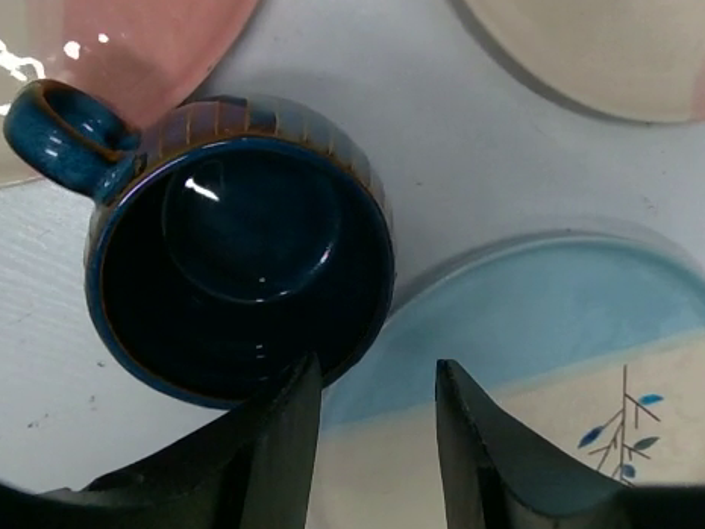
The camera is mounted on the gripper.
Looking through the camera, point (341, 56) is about 19.4cm away.
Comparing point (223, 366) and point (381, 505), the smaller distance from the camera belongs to point (223, 366).
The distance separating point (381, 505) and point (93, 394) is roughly 12.8cm.
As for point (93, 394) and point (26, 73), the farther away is point (93, 394).
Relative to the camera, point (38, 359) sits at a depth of 21.9cm.
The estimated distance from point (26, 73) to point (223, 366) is 10.0cm.
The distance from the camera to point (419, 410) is 24.1cm.
